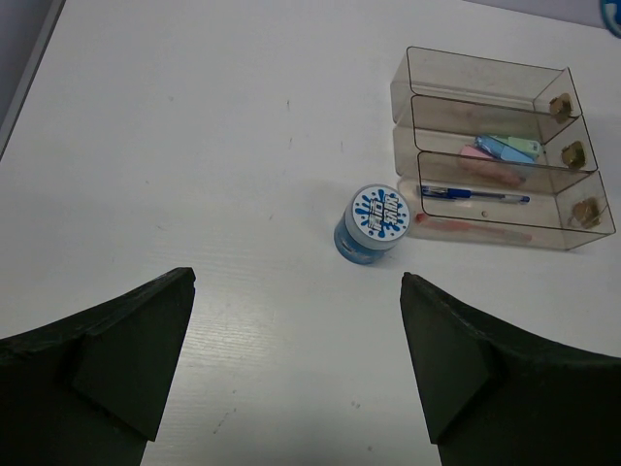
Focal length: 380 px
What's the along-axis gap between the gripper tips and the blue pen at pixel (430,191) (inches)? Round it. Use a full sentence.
Ignoring sideways offset, the blue pen at pixel (430,191) is ahead of the fingertips along the gripper's pointing direction by 10 in.
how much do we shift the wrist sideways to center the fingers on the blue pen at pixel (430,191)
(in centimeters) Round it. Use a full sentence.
Centering the tool tip on the blue pen at pixel (430,191) calls for a sideways translation of 15 cm to the right.
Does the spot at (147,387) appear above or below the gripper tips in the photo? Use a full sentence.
In the photo, the spot at (147,387) is below the gripper tips.
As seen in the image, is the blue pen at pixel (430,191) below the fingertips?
No.
